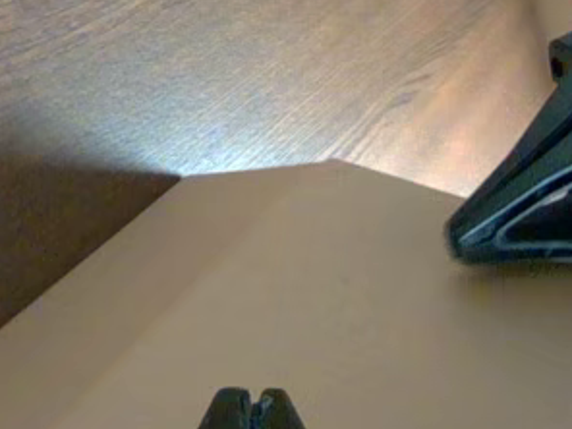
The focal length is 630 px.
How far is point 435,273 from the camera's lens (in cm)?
22.9

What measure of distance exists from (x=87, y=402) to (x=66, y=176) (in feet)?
0.417

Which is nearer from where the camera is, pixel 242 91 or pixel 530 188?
pixel 530 188

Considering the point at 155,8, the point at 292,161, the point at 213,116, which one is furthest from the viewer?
the point at 292,161

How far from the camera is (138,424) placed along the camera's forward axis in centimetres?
19.2

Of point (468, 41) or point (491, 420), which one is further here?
point (468, 41)

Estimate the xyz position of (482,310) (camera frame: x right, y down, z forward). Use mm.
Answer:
(64, 31, 208)

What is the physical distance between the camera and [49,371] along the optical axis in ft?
0.744

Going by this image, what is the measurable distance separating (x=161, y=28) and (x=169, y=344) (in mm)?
194

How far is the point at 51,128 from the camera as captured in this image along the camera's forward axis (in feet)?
0.952

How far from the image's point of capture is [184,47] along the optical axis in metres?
0.356

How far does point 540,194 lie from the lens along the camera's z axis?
0.204 metres

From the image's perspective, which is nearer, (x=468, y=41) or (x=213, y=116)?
(x=213, y=116)

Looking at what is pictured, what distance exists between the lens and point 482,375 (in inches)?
7.35

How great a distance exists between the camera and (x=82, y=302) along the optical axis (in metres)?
0.267

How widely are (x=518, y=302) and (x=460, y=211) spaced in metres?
0.035

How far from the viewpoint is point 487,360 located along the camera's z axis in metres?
0.191

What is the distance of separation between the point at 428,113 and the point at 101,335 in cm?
42.8

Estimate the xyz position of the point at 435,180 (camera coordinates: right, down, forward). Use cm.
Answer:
(14.1, -3.2, 59.8)

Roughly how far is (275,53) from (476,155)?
1.094 ft

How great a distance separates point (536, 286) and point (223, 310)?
10.8 centimetres

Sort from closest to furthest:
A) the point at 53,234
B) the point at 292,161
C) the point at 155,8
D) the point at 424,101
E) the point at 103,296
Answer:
the point at 103,296 → the point at 53,234 → the point at 155,8 → the point at 292,161 → the point at 424,101

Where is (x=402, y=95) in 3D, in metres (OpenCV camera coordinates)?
(0.102, -0.104, 0.552)
